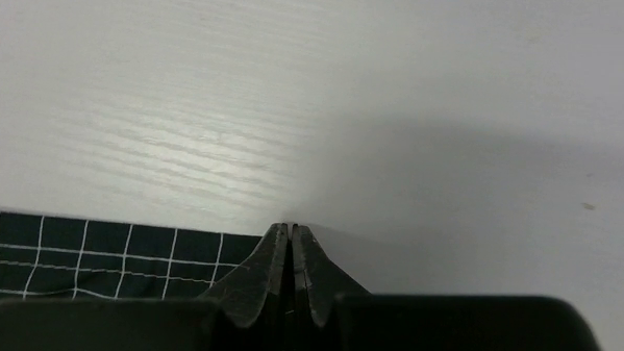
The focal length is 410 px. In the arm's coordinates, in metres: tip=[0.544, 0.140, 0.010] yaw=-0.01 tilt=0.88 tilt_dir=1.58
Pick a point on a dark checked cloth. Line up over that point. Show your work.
Dark checked cloth: at (16, 255)
Spot straight below the gripper: (289, 231)
Error right in the image ≈ -0.104 m
Error up in the image ≈ -0.009 m
Image right, in the arm's axes = (cos(yaw), sin(yaw)) = (cos(-0.01), sin(-0.01)) = (1.000, -0.010)
Image up, in the arm's axes = (-sin(yaw), cos(yaw)) = (0.010, 1.000)
Move = error right · image right + error up · image up = -0.104 · (1.000, -0.010) + (-0.009) · (0.010, 1.000) = (-0.104, -0.008) m
Target = tip + move = (0.544, 0.140) + (-0.104, -0.008) = (0.440, 0.132) m
Length of the move = √((-0.104)² + (-0.008)²) = 0.104 m
Lined up before the move (within 0.02 m)? 0.104 ≥ 0.02, so no
